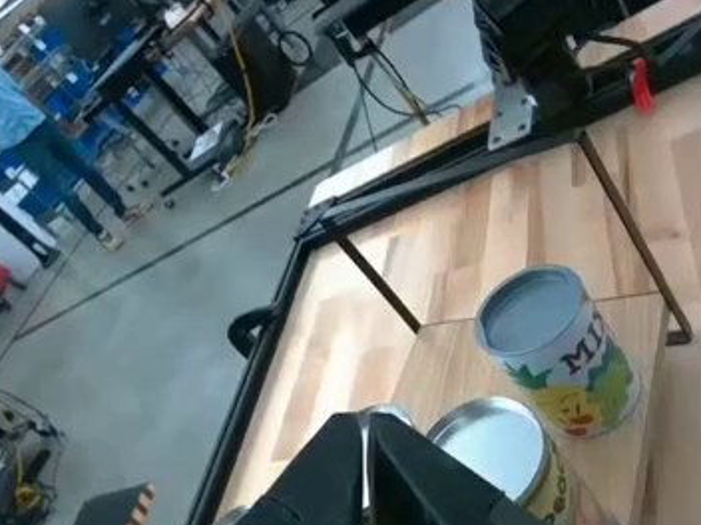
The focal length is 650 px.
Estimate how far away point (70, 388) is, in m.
3.843
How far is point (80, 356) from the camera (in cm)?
408.2
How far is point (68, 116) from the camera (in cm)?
488.9
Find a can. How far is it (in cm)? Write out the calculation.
Position in the image: (544, 333)
Opposite edges: (505, 280), (619, 423)
Span in the image = √((619 - 505)² + (423 - 280)²) = 183 px
Actual span ≈ 10.7 cm
Distance = focal length × actual span / span in the image = 650 × 10.7 / 183 = 38.0 cm
